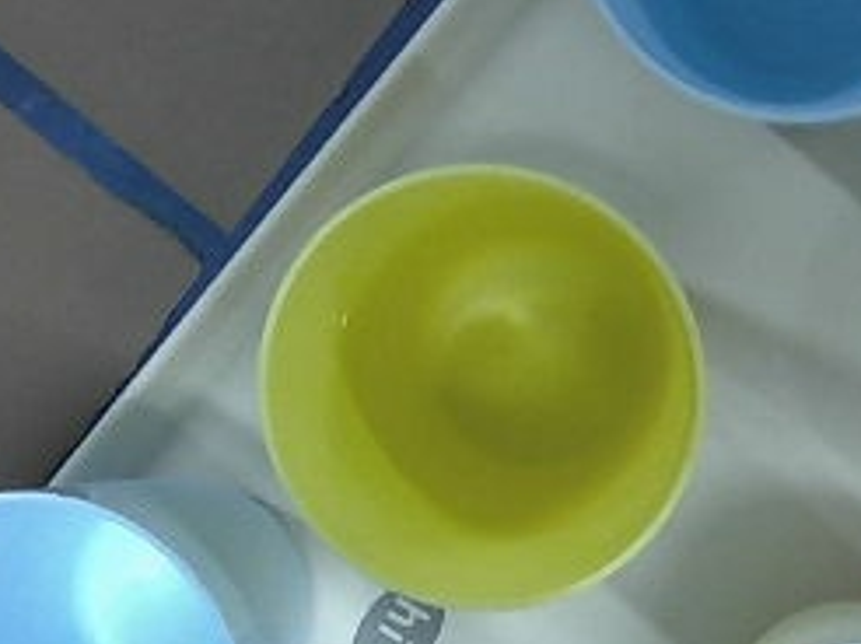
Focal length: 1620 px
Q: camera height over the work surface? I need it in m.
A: The camera is at 0.353 m.
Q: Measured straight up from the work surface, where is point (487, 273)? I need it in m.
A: Its height is 0.019 m.
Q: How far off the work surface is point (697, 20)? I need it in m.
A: Its height is 0.024 m.
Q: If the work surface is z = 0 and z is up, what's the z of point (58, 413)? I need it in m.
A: Its height is 0.000 m.
